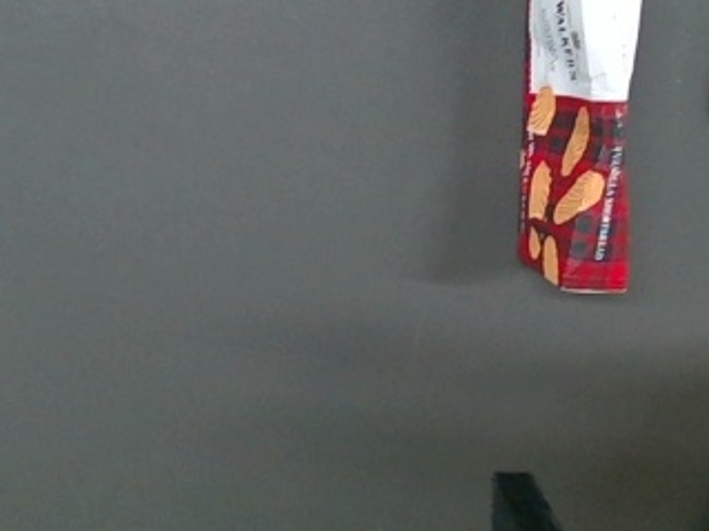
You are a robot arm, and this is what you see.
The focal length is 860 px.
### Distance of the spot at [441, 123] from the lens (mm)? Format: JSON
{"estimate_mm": 622}

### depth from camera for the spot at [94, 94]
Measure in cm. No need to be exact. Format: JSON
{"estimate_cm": 60}

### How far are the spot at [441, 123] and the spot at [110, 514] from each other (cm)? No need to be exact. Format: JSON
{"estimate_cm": 40}

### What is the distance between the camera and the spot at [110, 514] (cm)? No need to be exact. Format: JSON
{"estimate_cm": 68}

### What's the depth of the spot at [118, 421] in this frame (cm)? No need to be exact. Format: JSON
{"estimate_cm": 66}

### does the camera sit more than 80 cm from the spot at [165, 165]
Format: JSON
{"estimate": false}

